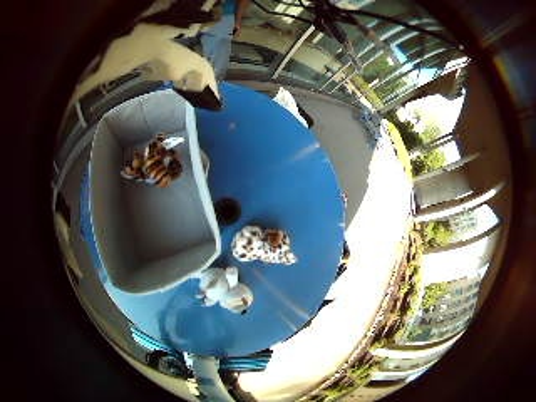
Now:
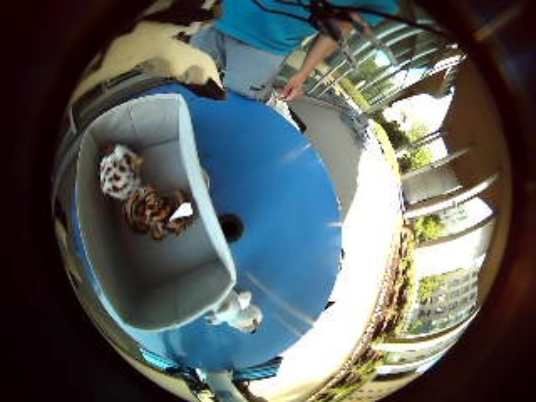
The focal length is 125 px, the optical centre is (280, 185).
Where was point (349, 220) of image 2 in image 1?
[357, 220]
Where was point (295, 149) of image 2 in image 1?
[301, 146]
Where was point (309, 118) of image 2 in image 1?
[322, 115]
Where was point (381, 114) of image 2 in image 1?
[394, 114]
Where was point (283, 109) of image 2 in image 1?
[292, 105]
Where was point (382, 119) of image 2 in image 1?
[396, 119]
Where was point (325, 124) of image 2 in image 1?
[338, 123]
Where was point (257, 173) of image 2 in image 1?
[260, 165]
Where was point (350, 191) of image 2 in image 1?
[360, 191]
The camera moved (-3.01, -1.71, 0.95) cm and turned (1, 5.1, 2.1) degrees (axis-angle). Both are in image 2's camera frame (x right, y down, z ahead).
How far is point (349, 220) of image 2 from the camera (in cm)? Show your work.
Same point in image 1: (357, 220)
Lens distortion: too large to triangulate
Estimated depth ≈ 217.5 cm
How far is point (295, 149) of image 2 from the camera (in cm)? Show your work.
Same point in image 1: (301, 146)
Lens distortion: small
Without the rotation = (301, 146) rotated by (-1, -5.1, -2.1) degrees = (288, 148)
Shift in x = 288 - 295 = -7 px, too small to triangulate
Estimated depth ≈ 52.8 cm
